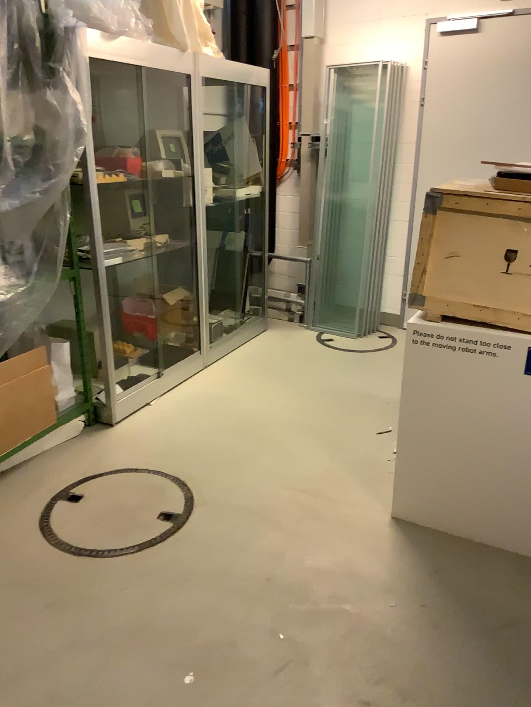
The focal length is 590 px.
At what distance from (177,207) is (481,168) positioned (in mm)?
2222

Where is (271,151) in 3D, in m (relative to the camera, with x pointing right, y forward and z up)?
(0.05, 4.61, 1.52)

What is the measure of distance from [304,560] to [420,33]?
386 centimetres

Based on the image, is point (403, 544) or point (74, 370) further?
point (74, 370)

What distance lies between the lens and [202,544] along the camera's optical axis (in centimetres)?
234

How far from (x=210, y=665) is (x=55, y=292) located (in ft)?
6.10

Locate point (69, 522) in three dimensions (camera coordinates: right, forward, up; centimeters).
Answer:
(-82, 247, -74)

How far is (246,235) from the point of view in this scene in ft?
15.2

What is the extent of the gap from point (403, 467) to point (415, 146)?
3.02 m

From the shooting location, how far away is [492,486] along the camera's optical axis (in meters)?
2.26

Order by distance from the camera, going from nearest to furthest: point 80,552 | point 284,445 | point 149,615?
point 149,615, point 80,552, point 284,445

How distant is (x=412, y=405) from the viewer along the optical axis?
7.64 feet

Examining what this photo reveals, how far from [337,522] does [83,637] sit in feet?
3.56

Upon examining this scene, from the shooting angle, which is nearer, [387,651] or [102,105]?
[387,651]

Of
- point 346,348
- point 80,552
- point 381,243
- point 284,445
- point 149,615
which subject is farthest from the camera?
point 381,243

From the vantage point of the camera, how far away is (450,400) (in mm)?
2244

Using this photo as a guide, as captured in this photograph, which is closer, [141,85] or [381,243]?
[141,85]

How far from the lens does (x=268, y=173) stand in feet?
15.1

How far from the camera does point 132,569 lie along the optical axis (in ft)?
7.24

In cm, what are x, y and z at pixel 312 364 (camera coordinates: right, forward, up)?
(34, 419, -13)

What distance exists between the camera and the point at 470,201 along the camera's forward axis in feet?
6.68

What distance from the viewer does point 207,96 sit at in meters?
3.84

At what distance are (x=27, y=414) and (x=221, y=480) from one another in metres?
1.00
